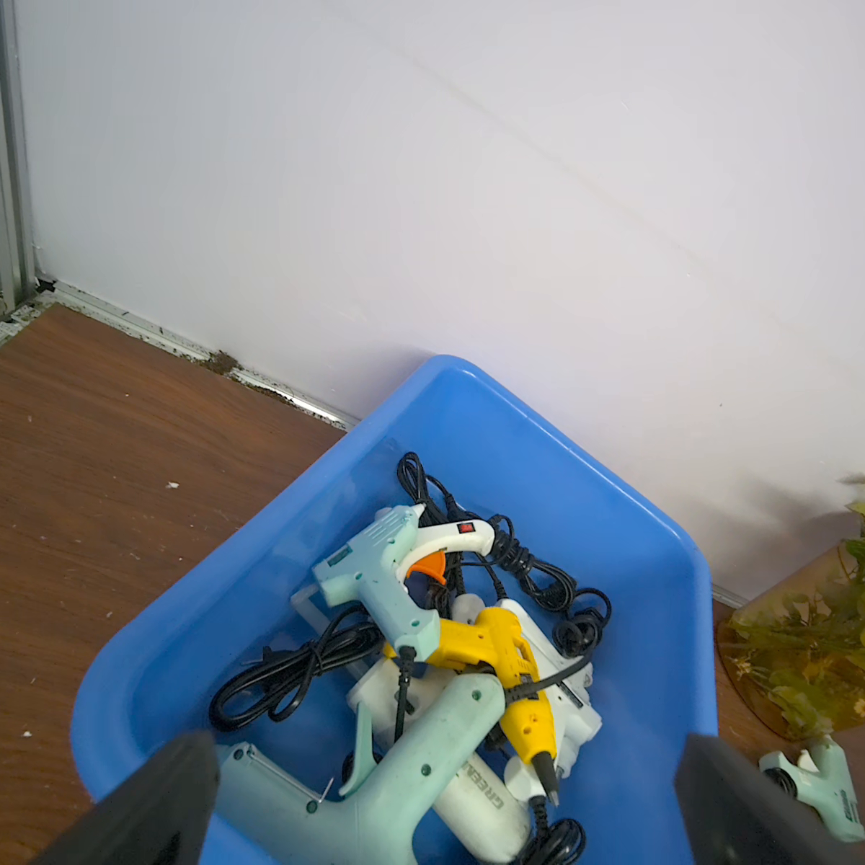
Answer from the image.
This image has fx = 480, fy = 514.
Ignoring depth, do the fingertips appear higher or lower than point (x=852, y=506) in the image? lower
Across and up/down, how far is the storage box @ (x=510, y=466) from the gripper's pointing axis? 7.4 cm right, 13.1 cm down
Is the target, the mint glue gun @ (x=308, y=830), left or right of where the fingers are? left
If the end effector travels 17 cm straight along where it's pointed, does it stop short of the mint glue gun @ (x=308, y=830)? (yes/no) no
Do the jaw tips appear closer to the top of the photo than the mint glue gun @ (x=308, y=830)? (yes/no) yes
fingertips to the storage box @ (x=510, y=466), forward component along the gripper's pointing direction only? about 37.1 cm
